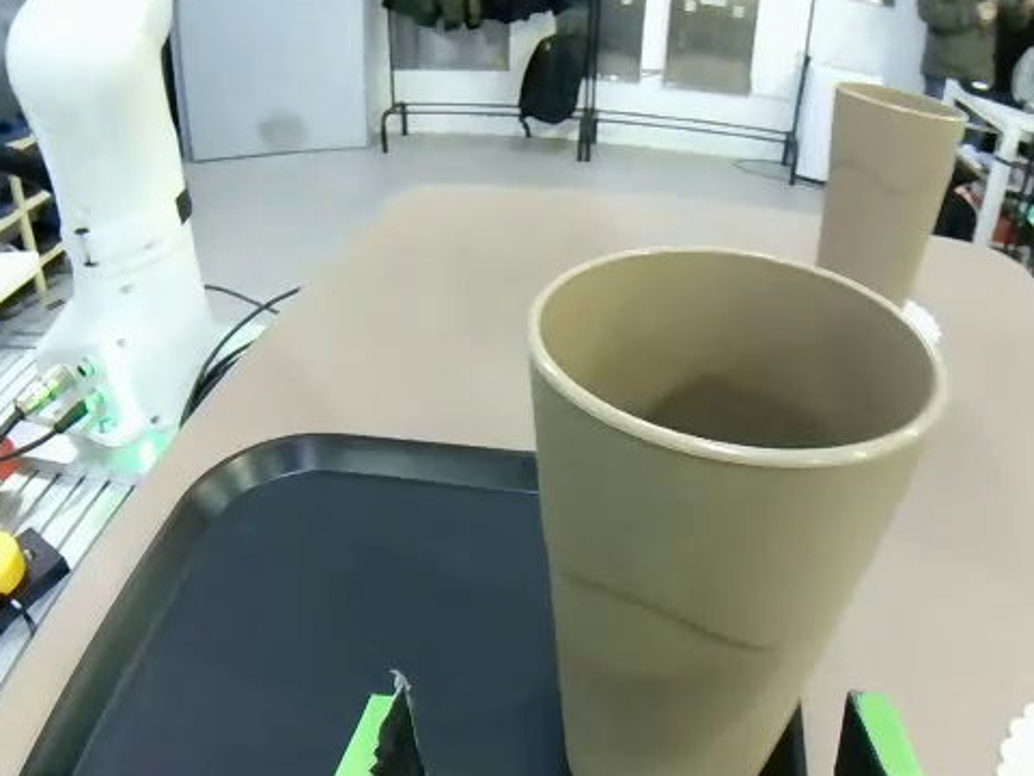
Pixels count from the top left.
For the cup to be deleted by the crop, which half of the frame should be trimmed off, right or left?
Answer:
right
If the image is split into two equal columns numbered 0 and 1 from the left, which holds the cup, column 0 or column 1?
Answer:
column 1
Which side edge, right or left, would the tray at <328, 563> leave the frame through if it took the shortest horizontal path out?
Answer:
left
